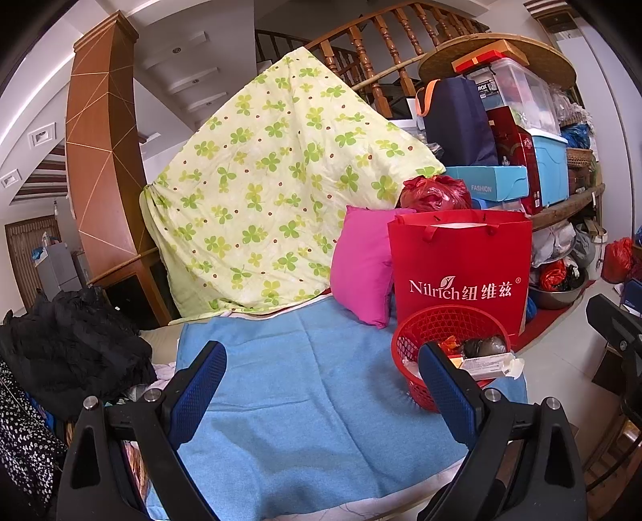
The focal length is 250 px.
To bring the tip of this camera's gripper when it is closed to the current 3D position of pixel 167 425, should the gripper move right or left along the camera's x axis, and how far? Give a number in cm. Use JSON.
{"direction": "left", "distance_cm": 5.0}

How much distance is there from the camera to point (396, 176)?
76.9cm

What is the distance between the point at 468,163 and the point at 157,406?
952mm

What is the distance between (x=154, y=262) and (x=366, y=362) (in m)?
1.177

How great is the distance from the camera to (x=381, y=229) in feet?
2.370

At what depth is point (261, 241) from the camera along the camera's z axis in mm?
1242

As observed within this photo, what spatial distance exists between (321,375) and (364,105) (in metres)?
1.128

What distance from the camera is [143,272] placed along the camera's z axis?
3.255ft

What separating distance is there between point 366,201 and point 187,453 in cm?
102.2

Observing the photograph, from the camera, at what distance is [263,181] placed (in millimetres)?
1190

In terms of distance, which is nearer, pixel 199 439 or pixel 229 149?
pixel 199 439

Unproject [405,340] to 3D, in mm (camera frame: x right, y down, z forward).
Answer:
(187, 142, 491)

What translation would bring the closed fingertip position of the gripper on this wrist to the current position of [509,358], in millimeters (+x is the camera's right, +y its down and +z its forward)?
(298, 96, 148)

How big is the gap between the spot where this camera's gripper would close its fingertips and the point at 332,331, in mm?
683

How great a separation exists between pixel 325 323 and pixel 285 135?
98.8 centimetres

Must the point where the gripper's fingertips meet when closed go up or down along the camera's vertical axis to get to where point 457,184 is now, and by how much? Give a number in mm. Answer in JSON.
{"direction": "up", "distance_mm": 301}

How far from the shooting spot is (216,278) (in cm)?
111.5

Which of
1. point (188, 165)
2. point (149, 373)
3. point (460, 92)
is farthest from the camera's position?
point (188, 165)

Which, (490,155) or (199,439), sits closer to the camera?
(199,439)

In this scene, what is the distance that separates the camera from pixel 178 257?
1105 millimetres

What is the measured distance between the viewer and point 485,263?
1.394ft

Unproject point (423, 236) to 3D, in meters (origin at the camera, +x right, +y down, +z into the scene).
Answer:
(0.215, -0.077, 0.467)

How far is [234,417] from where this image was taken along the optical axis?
52.0 cm

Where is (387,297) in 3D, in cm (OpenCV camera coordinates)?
(21.2, 7.3, 73.5)

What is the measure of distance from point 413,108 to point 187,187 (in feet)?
4.792

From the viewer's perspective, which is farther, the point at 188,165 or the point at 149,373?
the point at 188,165

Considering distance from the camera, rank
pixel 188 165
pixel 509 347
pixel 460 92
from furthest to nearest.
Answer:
pixel 188 165 > pixel 460 92 > pixel 509 347
